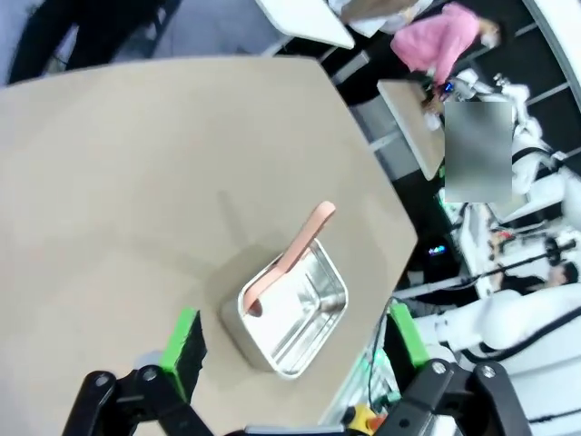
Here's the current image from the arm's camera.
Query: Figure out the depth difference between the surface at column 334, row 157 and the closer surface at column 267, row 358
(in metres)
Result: My estimate is 0.378m.
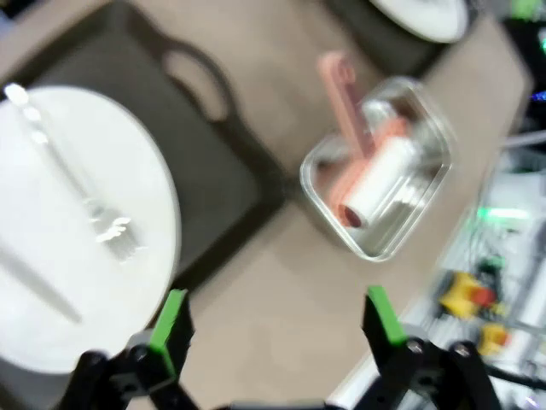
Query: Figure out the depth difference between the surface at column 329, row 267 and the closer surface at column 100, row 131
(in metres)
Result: My estimate is 0.091m.
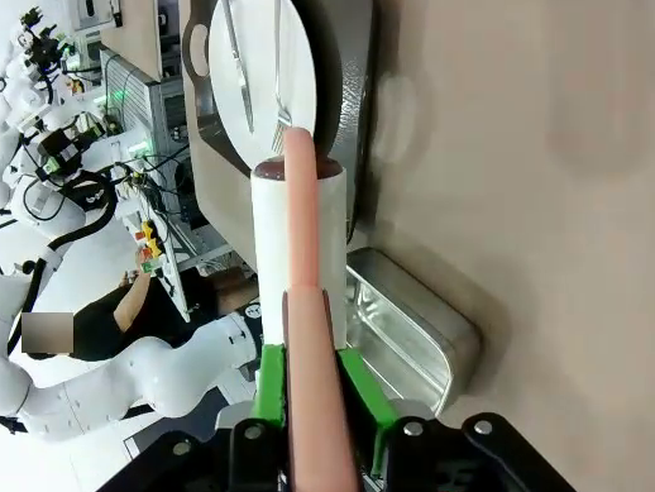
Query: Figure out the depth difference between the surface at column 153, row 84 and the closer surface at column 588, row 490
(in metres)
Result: My estimate is 1.261m.
